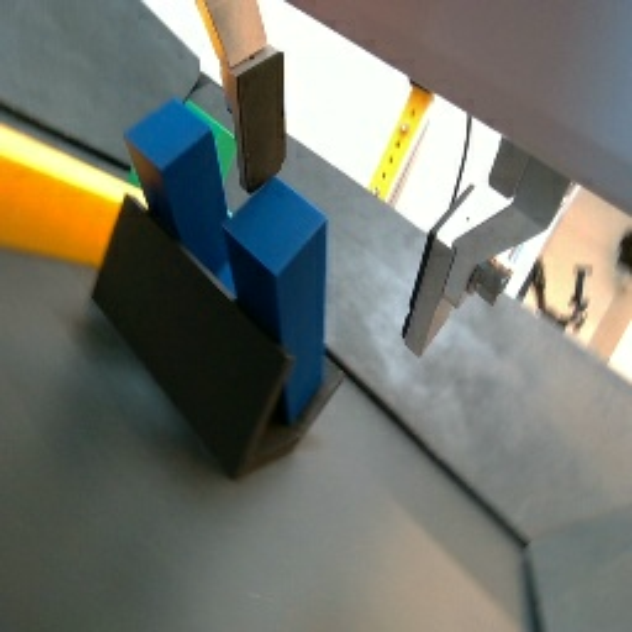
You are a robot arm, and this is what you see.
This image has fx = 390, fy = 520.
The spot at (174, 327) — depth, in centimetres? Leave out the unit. 18.7
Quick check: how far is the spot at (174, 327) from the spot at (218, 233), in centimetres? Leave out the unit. 4.9
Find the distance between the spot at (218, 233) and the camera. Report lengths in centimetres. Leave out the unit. 21.2
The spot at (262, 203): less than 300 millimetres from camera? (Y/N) Y.
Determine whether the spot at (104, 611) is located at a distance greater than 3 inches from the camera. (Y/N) Y.
